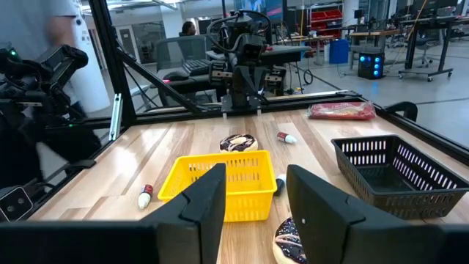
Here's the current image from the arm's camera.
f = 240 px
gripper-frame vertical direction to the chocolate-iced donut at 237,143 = down
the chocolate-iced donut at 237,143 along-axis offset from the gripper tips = 35.9 centimeters
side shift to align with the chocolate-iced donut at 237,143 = 0.7 centimeters left
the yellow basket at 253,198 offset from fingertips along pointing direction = 14.8 centimeters
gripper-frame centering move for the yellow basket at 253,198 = 1.2 centimeters right, then 12.1 centimeters down
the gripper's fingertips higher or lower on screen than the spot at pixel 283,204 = higher
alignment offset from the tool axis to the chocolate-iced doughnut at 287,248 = 4.4 centimeters right, then 14.2 centimeters down
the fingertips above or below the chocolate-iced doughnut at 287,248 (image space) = above
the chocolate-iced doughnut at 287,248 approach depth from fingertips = 9.2 centimeters
